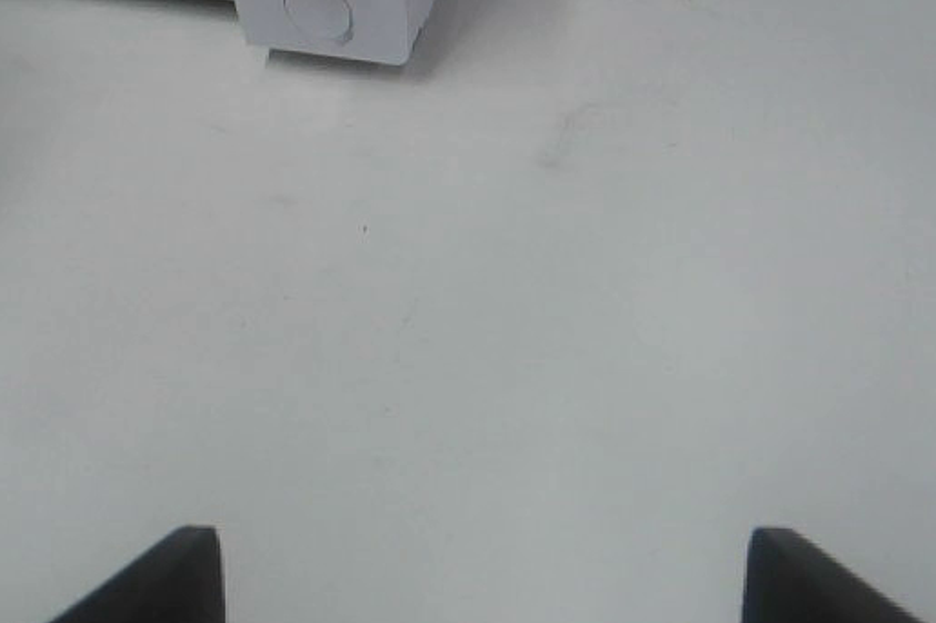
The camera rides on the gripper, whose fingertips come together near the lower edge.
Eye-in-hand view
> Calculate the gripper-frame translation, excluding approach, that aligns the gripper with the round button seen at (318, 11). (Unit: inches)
left 3.1, up 2.7
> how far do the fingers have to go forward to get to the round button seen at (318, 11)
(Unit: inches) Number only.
16.0
